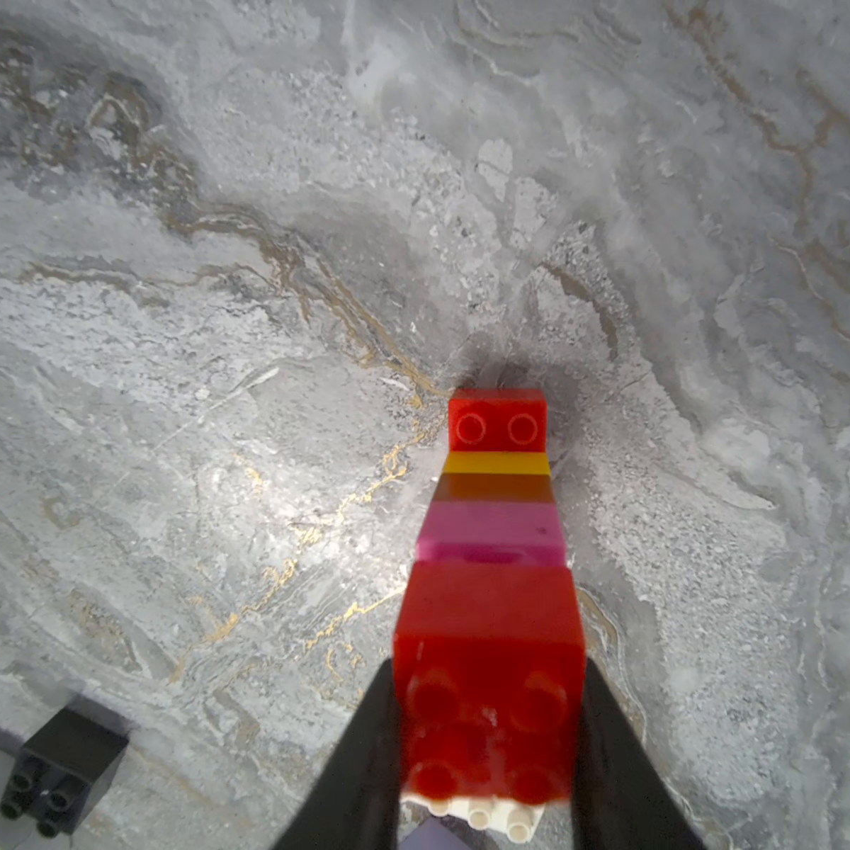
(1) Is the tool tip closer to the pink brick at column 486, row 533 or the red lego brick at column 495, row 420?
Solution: pink brick
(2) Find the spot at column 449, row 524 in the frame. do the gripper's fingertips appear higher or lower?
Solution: lower
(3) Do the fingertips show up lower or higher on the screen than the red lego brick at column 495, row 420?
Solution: lower
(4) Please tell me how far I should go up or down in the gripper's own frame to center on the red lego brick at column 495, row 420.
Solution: 2.3 cm up
